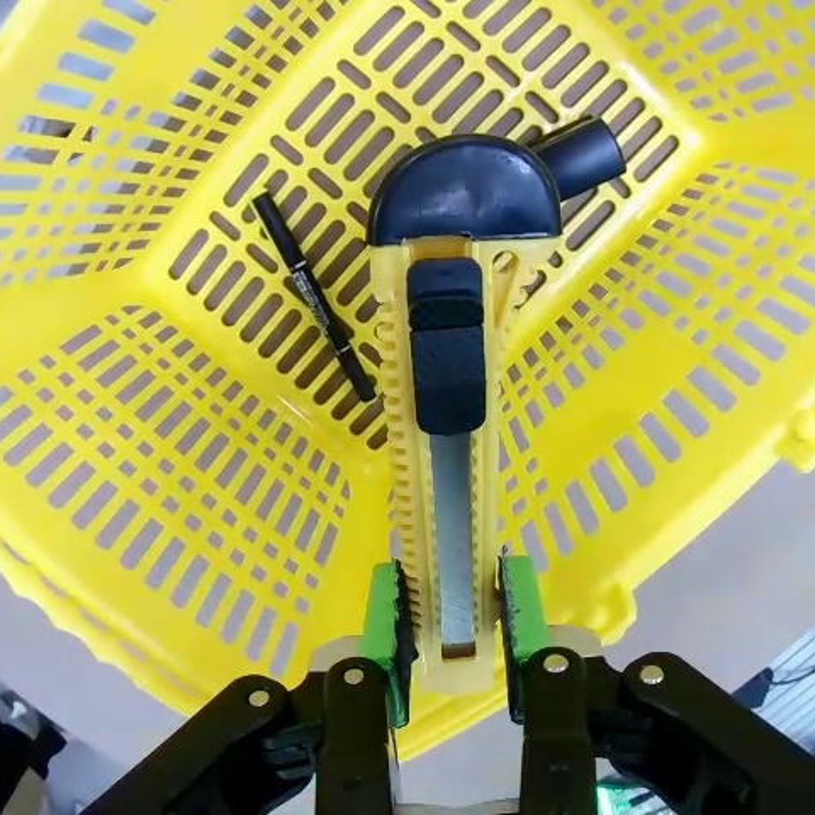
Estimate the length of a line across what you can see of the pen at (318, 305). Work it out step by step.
Actual size ≈ 12.4 cm
Opposite edges: (260, 196), (368, 398)
Apparent size = √((368 - 260)² + (398 - 196)²) = 229 px
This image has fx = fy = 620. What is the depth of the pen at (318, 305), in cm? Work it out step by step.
Depth = focal length · actual size / apparent size = 620 · 12.4 / 229 = 33.6 cm
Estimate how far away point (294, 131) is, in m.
0.296
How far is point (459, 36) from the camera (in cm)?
27.6
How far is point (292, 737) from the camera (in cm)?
10.2
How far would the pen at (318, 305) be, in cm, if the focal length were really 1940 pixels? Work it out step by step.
Depth = focal length · actual size / apparent size = 1940 · 12.4 / 229 = 105.0 cm
